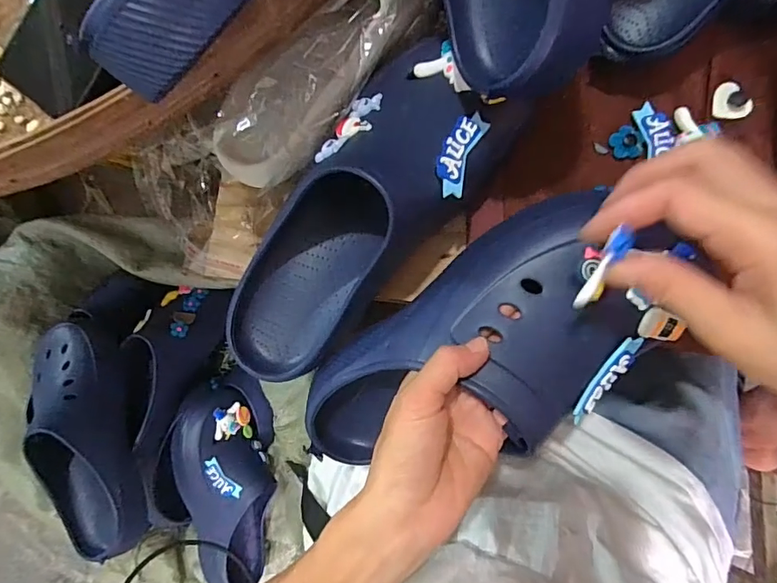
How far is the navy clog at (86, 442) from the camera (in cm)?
63.0
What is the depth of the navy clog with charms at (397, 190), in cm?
36.3
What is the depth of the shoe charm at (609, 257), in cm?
23.2
